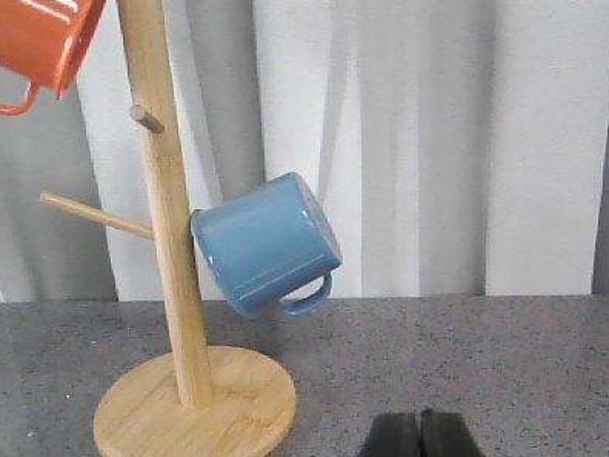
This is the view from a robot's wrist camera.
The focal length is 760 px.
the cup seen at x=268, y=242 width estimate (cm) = 7.5
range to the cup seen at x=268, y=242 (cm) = 44.5
